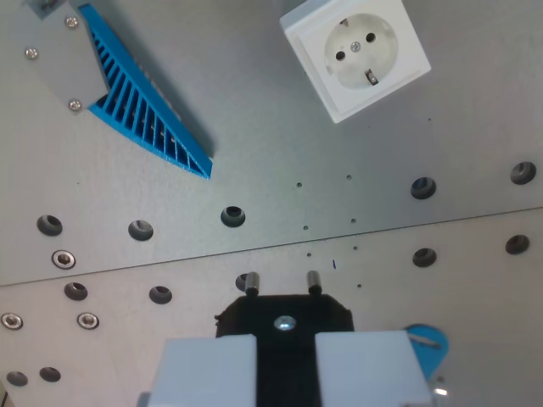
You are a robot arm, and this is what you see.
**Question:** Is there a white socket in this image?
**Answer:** Yes

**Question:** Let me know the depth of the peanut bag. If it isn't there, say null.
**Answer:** null

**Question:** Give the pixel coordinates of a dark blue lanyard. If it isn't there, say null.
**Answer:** null

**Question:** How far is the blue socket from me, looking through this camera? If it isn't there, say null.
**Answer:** null

